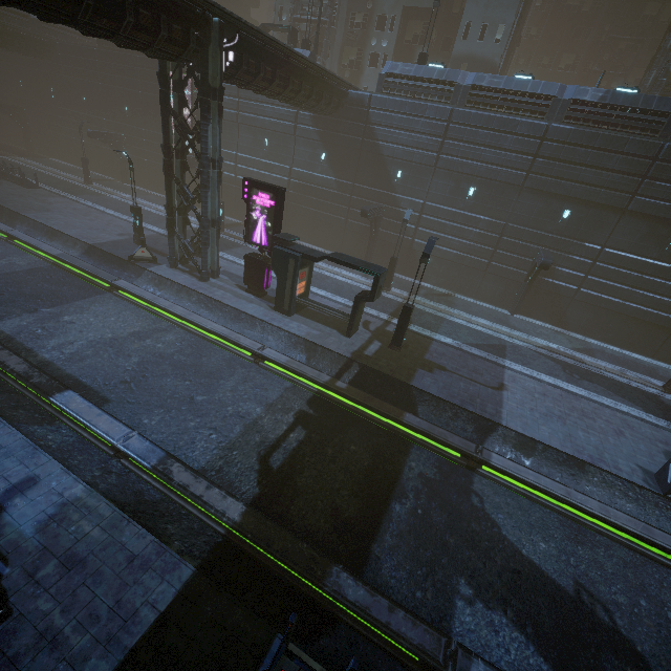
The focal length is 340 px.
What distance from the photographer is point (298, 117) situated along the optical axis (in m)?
27.1

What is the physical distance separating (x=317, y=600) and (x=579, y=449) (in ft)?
37.5

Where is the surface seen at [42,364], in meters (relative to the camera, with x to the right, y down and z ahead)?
(-11.45, 1.13, 13.11)

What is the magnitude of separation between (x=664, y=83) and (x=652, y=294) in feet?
68.8

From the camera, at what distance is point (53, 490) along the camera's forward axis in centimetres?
812

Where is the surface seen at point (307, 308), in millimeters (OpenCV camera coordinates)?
(-1599, -1539, 19312)

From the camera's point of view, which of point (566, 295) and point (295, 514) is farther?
point (566, 295)

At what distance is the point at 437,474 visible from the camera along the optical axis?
12156mm

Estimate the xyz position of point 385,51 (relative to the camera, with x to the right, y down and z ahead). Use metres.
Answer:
(5.16, -29.37, 34.75)

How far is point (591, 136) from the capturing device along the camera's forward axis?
65.3 feet

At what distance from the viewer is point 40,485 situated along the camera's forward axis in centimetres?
814

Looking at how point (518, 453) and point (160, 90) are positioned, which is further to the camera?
point (160, 90)

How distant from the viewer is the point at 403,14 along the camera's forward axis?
33.4 m

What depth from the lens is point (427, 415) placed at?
14.3 metres

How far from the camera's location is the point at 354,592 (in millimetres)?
7785

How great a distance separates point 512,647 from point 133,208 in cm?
2682

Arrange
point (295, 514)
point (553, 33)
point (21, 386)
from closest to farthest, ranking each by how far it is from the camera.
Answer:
point (295, 514) → point (21, 386) → point (553, 33)

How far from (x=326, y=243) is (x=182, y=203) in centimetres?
1357

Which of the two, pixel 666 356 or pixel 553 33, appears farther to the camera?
pixel 553 33

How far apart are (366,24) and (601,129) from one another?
27.8 meters

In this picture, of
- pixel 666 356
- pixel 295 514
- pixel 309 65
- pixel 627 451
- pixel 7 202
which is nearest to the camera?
pixel 295 514

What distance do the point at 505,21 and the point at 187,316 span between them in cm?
3765

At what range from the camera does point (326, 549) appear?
30.1 feet
